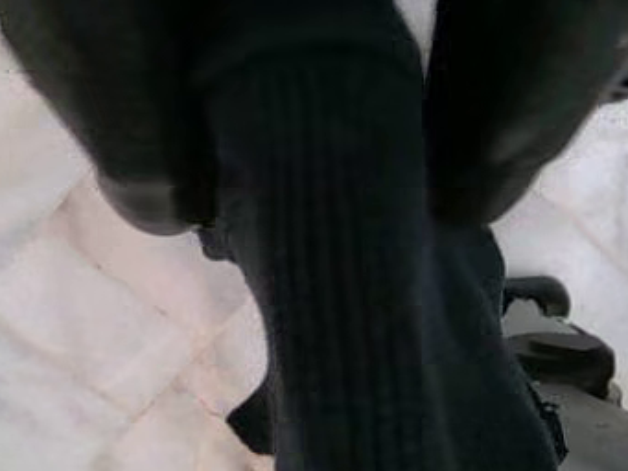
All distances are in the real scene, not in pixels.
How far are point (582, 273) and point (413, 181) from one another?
0.768m

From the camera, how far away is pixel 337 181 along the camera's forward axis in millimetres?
63

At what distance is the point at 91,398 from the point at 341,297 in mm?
832

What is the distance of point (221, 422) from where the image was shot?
843 mm

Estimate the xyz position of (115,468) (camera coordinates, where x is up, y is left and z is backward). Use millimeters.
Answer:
(-284, 242, -853)

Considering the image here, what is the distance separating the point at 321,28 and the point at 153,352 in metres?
0.789

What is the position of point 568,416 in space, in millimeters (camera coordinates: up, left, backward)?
(-101, -140, -410)

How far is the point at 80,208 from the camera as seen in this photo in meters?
0.774

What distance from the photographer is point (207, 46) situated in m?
0.068

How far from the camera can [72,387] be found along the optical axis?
2.690 ft

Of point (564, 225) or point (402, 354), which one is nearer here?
point (402, 354)

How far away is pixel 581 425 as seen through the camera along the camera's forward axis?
15.56 inches

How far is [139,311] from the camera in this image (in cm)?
80.5

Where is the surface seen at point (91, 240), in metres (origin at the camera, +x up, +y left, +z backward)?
(-0.005, 0.245, -0.782)

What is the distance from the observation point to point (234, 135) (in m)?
0.066

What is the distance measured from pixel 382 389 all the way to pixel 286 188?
19 millimetres

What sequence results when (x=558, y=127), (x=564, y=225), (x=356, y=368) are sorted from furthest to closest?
1. (x=564, y=225)
2. (x=558, y=127)
3. (x=356, y=368)

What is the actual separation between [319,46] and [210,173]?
18 mm

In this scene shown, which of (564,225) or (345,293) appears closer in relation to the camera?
(345,293)

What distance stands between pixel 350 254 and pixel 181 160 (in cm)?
2.2

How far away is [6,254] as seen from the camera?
0.779 metres

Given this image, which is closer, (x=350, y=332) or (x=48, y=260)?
(x=350, y=332)

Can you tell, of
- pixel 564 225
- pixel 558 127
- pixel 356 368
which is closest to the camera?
pixel 356 368
